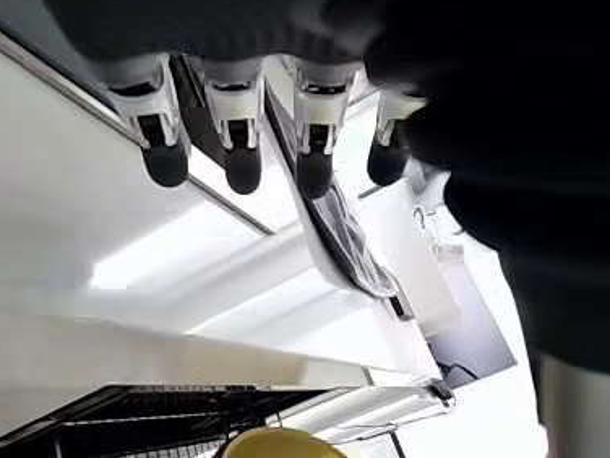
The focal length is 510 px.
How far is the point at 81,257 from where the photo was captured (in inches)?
8.49

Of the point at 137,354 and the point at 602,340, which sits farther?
the point at 137,354

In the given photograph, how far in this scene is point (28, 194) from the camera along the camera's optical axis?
19.2 centimetres

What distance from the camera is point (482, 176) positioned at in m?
0.060

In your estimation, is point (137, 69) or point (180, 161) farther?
point (180, 161)

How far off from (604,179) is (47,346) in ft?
0.690

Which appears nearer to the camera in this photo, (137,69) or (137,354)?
(137,69)

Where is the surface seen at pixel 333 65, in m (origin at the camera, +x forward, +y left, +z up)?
(0.123, -0.007, 0.038)

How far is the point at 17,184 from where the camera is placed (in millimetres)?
188

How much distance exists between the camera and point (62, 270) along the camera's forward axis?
208mm

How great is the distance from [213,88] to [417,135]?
0.336ft

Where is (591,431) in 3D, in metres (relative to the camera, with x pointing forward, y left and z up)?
(0.070, -0.041, -0.029)

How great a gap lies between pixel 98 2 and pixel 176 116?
7.4 cm

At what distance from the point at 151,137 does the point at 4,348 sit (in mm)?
109

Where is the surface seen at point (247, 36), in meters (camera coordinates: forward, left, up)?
(0.080, 0.009, 0.029)

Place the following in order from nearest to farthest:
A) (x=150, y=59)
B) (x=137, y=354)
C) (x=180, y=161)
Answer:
(x=150, y=59) → (x=180, y=161) → (x=137, y=354)

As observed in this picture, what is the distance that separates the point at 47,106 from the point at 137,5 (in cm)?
14.2

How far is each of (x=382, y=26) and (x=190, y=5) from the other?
0.030 m

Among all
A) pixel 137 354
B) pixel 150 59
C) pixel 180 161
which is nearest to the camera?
pixel 150 59

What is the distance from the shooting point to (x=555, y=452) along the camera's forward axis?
7.8cm

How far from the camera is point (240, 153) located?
178mm

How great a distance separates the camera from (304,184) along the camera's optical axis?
18.8 cm

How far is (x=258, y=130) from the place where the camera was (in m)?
0.180
